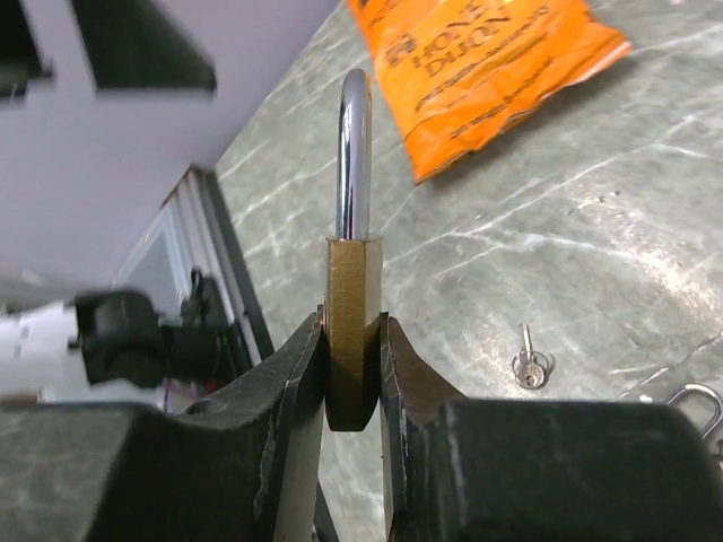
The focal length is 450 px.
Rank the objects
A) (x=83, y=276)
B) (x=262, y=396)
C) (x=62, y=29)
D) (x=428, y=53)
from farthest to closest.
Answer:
(x=83, y=276) → (x=62, y=29) → (x=428, y=53) → (x=262, y=396)

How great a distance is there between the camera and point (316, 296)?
435 millimetres

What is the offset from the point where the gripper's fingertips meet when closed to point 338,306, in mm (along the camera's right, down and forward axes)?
(-3, -9, -37)

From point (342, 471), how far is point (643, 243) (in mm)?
283

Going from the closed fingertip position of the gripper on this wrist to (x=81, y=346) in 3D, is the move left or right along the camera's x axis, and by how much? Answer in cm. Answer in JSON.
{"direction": "left", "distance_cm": 24.3}

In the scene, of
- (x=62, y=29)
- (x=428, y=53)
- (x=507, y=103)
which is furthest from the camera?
(x=62, y=29)

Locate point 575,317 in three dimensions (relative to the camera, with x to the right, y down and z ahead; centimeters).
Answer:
(13.1, 3.1, 28.2)

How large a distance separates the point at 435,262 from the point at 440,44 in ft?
0.612

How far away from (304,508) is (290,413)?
2.4cm

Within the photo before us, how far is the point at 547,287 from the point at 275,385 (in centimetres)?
25.3

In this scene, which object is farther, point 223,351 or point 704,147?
point 223,351

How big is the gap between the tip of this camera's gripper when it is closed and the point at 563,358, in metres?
0.188

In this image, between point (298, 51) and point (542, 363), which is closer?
point (542, 363)

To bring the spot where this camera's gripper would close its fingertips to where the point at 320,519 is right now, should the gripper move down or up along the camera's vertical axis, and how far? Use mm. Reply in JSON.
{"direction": "down", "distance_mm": 195}

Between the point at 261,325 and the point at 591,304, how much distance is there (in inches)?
13.06

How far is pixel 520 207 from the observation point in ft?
1.059

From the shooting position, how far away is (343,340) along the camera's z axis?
11.3cm

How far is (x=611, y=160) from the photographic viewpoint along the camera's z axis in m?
0.289

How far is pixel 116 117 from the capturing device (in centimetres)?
55.6

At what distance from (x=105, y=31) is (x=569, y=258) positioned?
285 millimetres

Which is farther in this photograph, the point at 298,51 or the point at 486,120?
the point at 298,51

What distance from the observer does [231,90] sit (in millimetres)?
588

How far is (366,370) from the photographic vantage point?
0.116 metres

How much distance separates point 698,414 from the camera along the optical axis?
233 mm

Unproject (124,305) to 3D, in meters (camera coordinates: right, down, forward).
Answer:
(-0.230, 0.035, 0.415)

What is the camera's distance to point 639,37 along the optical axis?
295mm

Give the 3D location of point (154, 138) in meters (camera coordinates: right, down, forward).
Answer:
(-0.291, -0.176, 0.596)
